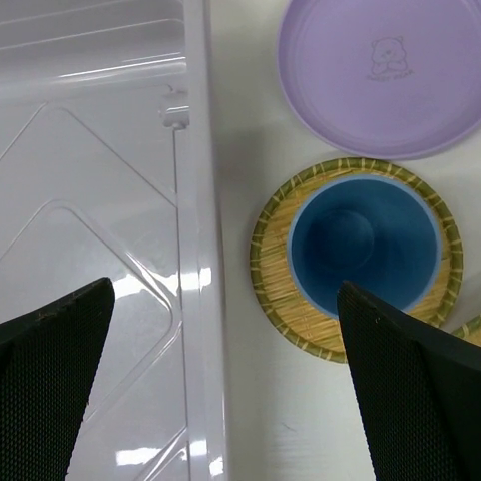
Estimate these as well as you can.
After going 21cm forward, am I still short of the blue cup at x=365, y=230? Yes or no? No.
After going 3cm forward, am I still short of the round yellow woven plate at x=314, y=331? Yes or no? Yes.
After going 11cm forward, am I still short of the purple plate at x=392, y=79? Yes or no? Yes.
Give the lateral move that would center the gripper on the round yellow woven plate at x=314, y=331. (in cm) right by 7.1
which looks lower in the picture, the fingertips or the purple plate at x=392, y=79 The fingertips.
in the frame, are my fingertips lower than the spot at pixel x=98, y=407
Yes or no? No.
